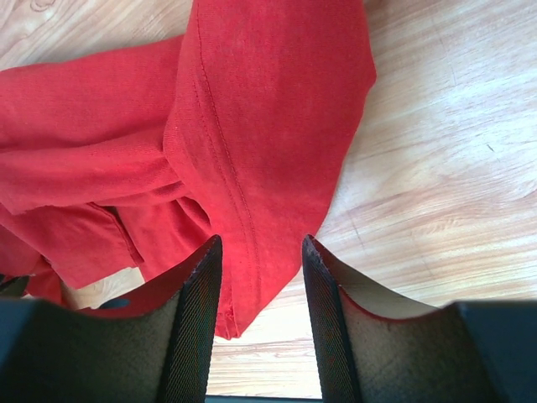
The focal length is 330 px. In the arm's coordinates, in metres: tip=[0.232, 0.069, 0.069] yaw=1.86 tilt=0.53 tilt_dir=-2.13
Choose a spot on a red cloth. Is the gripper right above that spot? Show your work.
Red cloth: at (216, 129)
Spot straight below the gripper: (288, 207)
Gap right in the image ≈ -0.032 m
Gap up in the image ≈ 0.045 m
Image right, in the arm's axes = (cos(yaw), sin(yaw)) = (cos(1.86), sin(1.86)) = (-0.285, 0.958)
Image up, in the arm's axes = (-sin(yaw), cos(yaw)) = (-0.958, -0.285)
Move = gap right · image right + gap up · image up = -0.032 · (-0.285, 0.958) + 0.045 · (-0.958, -0.285) = (-0.034, -0.043) m
Target = tip + move = (0.232, 0.069) + (-0.034, -0.043) = (0.198, 0.026) m
Length of the move = √((-0.034)² + (-0.043)²) = 0.055 m
Lined up (within 0.02 m)? 0.055 ≥ 0.02, so no
